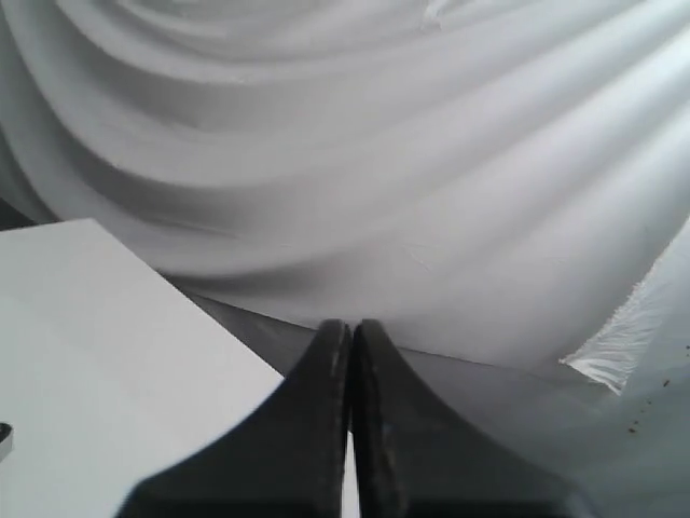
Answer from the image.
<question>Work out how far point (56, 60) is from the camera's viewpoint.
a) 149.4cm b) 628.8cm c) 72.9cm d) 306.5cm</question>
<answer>a) 149.4cm</answer>
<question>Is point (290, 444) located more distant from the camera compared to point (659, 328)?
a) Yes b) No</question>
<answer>b) No</answer>
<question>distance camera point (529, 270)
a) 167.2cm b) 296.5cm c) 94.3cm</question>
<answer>c) 94.3cm</answer>
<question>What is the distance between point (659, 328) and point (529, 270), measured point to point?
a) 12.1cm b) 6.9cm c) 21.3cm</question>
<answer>c) 21.3cm</answer>
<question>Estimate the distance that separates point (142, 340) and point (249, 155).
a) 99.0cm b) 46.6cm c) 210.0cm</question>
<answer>b) 46.6cm</answer>
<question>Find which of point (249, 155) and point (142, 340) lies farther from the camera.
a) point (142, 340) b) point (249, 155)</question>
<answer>b) point (249, 155)</answer>
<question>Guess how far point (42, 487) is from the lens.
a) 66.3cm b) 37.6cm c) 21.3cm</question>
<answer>a) 66.3cm</answer>
